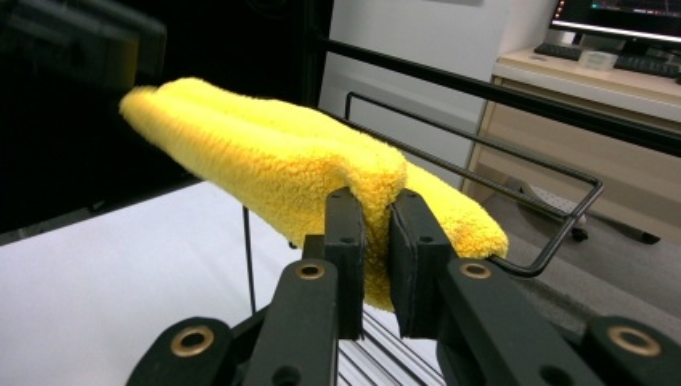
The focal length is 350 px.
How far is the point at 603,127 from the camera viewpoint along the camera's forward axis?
32.32 inches

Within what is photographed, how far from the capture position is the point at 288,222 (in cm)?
12.9

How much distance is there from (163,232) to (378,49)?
1.292 meters

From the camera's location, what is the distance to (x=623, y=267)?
1.427m

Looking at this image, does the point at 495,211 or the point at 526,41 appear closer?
the point at 526,41

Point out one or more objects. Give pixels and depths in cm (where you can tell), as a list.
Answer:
- wire rack (514, 193)
- yellow cloth (322, 176): 11.8 cm

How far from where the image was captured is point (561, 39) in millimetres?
1490

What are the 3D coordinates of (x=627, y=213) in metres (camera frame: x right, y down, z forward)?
(0.943, 0.067, 1.136)

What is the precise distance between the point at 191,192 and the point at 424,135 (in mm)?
1164

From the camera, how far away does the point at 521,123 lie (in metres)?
1.286

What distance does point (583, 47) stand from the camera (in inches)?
57.93

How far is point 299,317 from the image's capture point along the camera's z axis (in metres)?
0.054

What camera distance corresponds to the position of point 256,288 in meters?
0.444

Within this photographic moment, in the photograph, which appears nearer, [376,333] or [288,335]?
[288,335]

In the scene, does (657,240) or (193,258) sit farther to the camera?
(657,240)

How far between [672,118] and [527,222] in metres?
0.794

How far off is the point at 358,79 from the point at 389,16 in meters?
0.330

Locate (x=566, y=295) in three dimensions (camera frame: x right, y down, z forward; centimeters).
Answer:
(84.0, 38.1, 128.6)
